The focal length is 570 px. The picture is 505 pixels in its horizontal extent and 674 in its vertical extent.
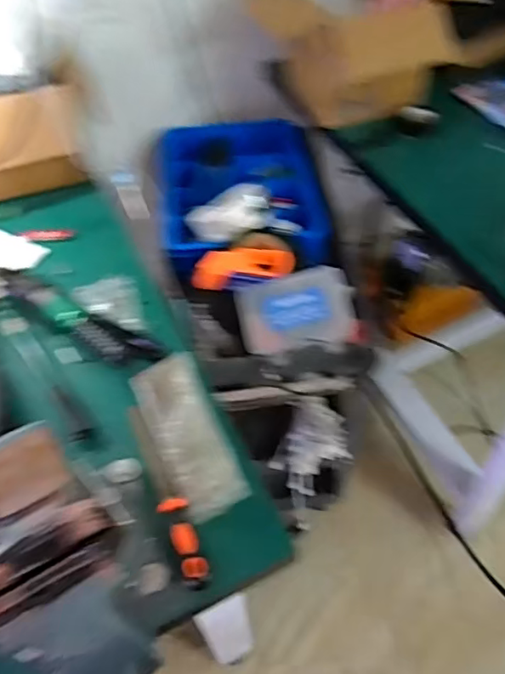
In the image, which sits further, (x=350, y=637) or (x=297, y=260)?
(x=350, y=637)

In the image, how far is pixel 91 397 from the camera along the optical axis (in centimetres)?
78.1

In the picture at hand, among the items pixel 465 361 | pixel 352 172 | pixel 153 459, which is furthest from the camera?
pixel 465 361

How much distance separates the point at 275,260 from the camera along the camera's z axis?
1.004 m

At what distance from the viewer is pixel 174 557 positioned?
24.66 inches

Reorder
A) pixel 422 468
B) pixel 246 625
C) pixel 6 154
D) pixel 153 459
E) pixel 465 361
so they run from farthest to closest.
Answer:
pixel 465 361, pixel 422 468, pixel 246 625, pixel 6 154, pixel 153 459

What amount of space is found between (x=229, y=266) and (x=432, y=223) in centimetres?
37.1

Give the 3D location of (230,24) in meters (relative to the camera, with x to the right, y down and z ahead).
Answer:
(-0.042, -0.620, 1.144)

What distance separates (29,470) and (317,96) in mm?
909

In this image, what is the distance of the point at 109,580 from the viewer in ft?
1.484

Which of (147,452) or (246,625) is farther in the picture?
(246,625)

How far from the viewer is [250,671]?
125.7 centimetres

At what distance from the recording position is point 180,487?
0.688 m

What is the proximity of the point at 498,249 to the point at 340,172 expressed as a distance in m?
0.378

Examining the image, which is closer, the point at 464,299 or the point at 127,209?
the point at 127,209

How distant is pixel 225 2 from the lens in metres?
1.104

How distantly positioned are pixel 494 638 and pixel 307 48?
1342mm

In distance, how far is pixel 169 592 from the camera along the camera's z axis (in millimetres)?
599

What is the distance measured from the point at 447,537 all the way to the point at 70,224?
111.4cm

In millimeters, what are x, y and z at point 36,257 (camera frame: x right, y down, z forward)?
(-352, -131, 955)

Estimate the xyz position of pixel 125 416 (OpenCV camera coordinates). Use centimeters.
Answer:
(-16.6, 10.5, 75.7)

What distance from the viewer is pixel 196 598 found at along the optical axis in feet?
2.006

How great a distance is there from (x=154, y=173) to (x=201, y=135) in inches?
5.94
